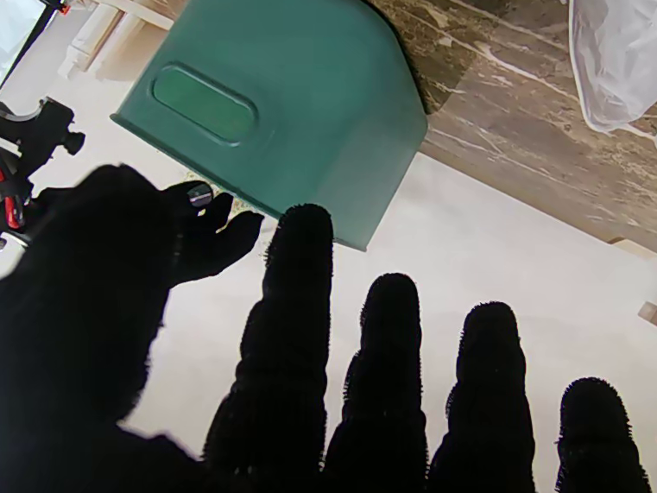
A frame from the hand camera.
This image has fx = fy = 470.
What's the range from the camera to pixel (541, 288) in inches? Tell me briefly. The range from the camera to pixel (541, 288) is 22.2 in.
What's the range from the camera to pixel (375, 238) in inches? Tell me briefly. The range from the camera to pixel (375, 238) is 26.4 in.
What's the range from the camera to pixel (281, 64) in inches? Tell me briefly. The range from the camera to pixel (281, 64) is 11.3 in.
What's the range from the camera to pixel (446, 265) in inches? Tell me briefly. The range from the camera to pixel (446, 265) is 24.4 in.
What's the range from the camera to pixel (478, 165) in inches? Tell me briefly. The range from the camera to pixel (478, 165) is 21.0 in.
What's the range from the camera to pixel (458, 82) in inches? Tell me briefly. The range from the camera to pixel (458, 82) is 13.3 in.
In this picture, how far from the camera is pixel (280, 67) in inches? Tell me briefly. The photo places pixel (280, 67) at a depth of 11.3 in.
